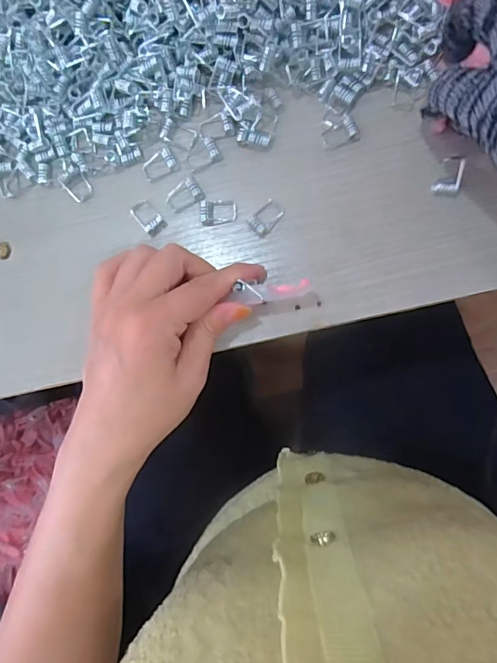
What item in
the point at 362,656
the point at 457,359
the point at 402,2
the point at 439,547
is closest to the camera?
the point at 362,656

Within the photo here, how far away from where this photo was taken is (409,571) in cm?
22.0

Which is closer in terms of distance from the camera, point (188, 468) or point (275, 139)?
point (275, 139)

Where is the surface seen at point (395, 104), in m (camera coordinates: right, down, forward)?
(0.092, -0.141, 0.292)

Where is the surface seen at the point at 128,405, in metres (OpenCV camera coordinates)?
(-0.064, 0.040, 0.250)

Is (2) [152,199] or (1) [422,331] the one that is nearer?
(2) [152,199]

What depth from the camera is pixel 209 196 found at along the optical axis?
0.30 meters

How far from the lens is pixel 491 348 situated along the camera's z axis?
100.5 centimetres

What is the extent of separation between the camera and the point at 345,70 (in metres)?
0.29

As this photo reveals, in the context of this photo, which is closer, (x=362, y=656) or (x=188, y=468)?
(x=362, y=656)

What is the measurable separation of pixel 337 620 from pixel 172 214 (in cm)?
24.2

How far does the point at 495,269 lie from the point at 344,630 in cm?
21.3

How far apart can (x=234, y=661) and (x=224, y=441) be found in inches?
13.24

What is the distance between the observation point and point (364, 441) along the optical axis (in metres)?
0.53

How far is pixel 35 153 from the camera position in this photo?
0.31 m

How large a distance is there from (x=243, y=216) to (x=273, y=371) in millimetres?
288

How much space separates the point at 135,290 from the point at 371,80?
7.55 inches

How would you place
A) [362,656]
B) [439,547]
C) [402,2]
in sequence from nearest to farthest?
[362,656] → [439,547] → [402,2]

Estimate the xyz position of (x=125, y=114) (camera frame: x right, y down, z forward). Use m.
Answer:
(-0.079, -0.140, 0.301)

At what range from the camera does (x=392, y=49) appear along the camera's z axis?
11.34 inches

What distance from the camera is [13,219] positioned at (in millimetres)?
315

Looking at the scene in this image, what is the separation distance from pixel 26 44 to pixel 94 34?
0.150ft

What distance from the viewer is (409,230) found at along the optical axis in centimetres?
28.6
